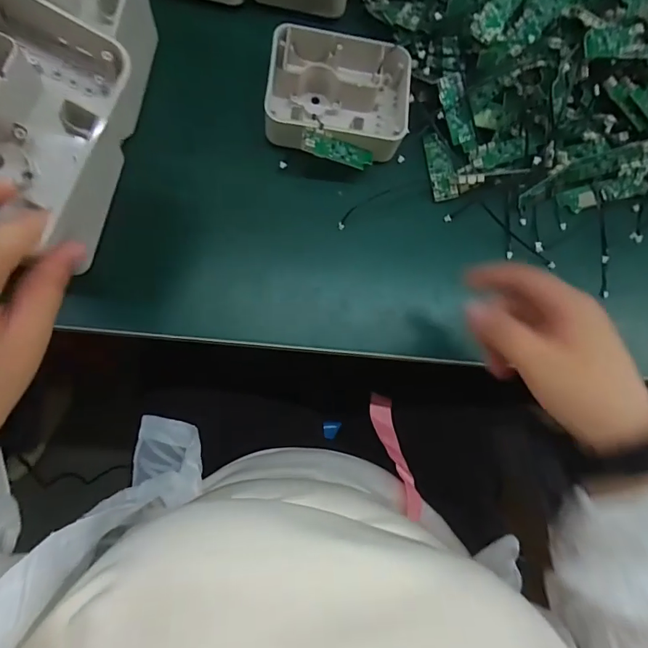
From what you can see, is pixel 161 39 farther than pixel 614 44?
Yes

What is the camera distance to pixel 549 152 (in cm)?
41.3

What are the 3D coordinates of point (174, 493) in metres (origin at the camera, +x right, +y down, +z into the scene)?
(-0.142, 0.161, 0.409)

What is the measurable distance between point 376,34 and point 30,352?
0.435 metres

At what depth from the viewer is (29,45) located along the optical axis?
0.249 metres

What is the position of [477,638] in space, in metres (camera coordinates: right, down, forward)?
(0.080, 0.163, 0.223)

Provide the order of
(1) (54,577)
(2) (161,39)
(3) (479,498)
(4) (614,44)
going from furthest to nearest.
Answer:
(3) (479,498), (2) (161,39), (4) (614,44), (1) (54,577)

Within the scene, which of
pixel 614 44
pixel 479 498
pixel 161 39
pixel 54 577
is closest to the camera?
pixel 54 577

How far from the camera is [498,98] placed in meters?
0.405

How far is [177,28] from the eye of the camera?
1.372ft

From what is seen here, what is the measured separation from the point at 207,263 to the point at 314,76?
7.73 inches

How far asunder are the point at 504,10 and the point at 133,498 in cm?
54.2

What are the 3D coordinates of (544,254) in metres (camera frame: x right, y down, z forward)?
(0.217, -0.069, 0.423)

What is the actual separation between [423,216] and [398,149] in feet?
0.239

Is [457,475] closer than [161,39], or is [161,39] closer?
[161,39]

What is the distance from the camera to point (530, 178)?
0.427m

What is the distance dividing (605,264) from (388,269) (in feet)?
0.713

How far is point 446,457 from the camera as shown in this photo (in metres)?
0.493

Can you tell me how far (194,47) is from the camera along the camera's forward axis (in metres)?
0.416

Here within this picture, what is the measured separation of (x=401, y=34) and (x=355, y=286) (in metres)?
0.261

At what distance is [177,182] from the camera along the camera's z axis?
0.386 metres

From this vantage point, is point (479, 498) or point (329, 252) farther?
point (479, 498)

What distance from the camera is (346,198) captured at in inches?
16.20
